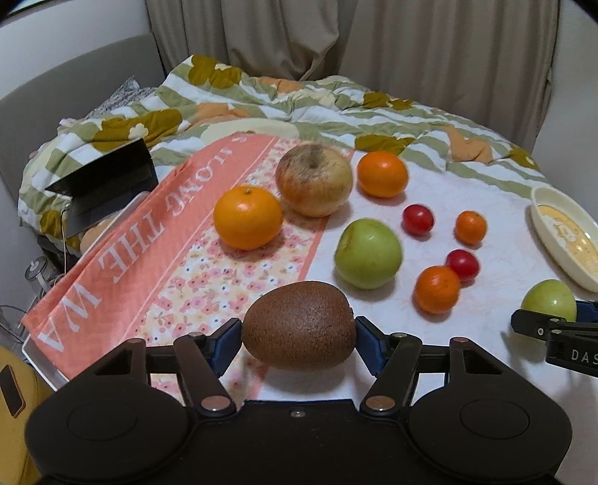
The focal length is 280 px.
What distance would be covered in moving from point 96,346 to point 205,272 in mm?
112

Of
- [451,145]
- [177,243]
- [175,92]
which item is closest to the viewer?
[177,243]

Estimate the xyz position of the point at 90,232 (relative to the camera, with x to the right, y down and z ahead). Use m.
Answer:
(-0.520, -0.071, 0.557)

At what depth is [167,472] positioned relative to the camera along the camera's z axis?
0.04 meters

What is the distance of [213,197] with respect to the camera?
29.0cm

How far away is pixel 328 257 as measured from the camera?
23.8cm

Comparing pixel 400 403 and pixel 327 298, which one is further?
pixel 327 298

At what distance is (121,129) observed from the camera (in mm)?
722

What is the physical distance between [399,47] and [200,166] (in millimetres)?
1285

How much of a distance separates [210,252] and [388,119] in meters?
0.90

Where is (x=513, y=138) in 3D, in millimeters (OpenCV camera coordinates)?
(1167, -662, 1064)

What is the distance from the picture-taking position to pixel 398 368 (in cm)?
8.0

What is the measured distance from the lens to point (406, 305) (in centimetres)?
20.7

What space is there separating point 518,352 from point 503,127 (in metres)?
1.51

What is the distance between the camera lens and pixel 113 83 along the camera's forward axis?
92.5cm

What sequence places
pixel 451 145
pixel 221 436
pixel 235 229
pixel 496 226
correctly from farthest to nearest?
pixel 451 145
pixel 496 226
pixel 235 229
pixel 221 436

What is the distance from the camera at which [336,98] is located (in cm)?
96.1

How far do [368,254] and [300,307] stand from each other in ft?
0.26

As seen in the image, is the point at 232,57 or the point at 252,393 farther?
the point at 232,57

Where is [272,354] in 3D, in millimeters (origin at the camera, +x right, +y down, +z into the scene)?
(-12, 46, 132)

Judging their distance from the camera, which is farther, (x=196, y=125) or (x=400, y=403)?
(x=196, y=125)

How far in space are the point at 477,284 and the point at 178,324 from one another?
25.8 cm

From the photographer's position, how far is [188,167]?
0.30m
